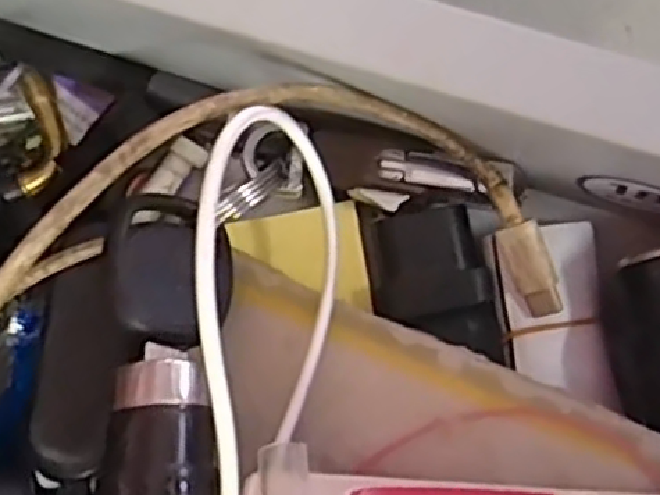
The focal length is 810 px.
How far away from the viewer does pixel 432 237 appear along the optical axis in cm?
19.6

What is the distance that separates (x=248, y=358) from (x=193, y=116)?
56 mm

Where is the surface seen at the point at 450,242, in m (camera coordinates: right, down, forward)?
(0.029, -0.001, 0.195)

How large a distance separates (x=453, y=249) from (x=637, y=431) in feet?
0.20

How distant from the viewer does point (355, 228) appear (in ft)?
0.66

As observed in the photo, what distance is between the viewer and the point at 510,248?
0.18 m

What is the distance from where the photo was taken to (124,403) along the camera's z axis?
16.0cm

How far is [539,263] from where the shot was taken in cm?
18.0

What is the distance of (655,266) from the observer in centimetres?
17.1

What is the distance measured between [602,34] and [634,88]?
866 mm

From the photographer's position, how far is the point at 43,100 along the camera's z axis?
0.22 meters

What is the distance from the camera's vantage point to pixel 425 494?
150mm

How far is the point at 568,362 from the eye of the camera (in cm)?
18.6

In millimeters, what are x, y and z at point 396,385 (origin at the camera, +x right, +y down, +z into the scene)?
(15, 29, 174)

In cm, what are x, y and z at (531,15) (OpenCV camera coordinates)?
(24.5, -28.3, 94.7)
